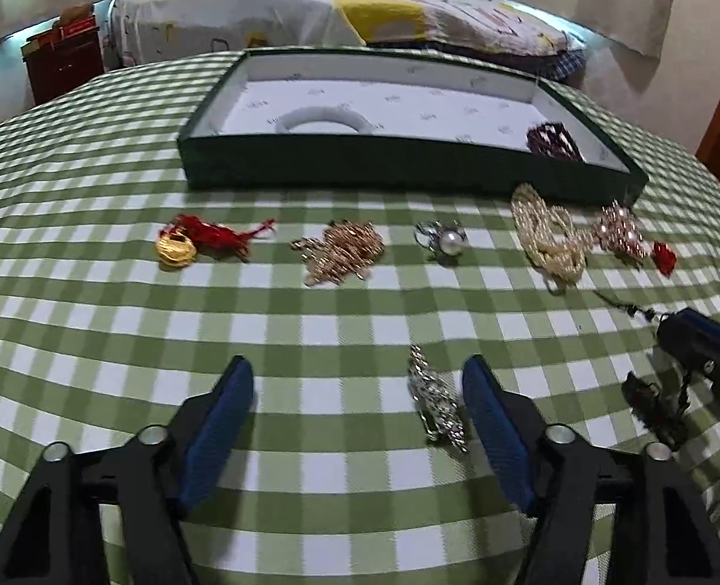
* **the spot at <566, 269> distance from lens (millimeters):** 170
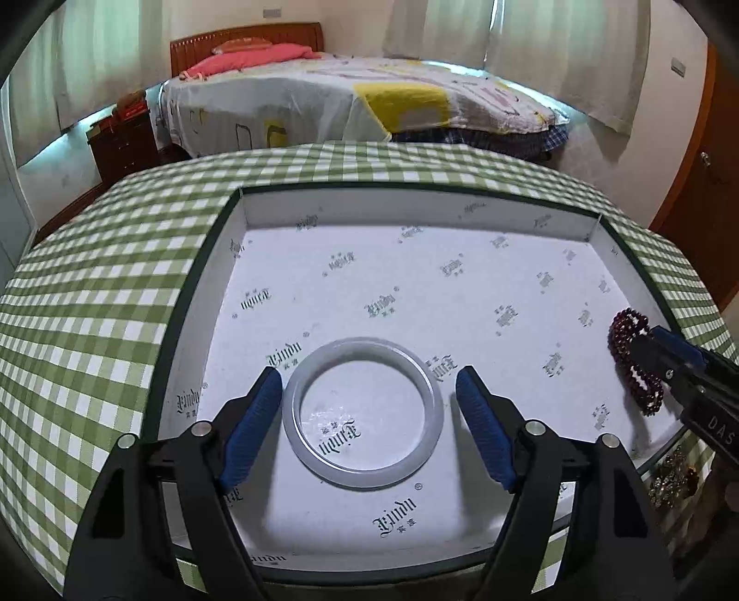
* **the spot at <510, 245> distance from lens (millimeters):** 205
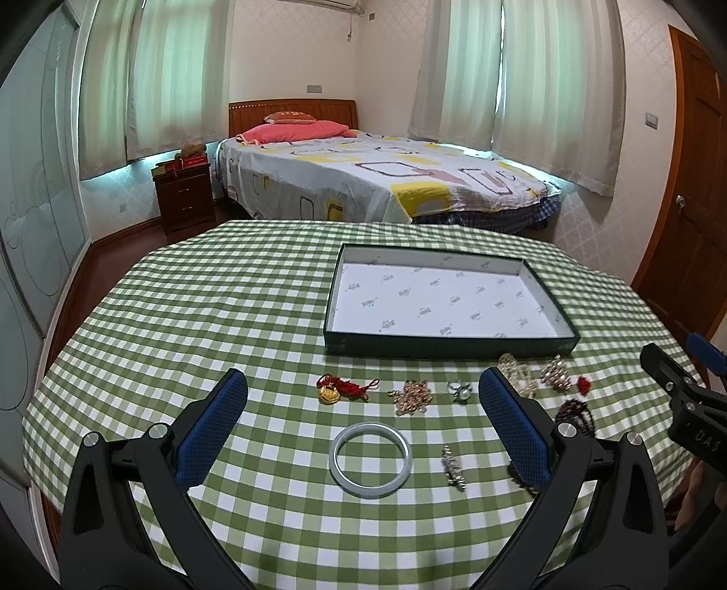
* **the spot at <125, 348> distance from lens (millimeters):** 270
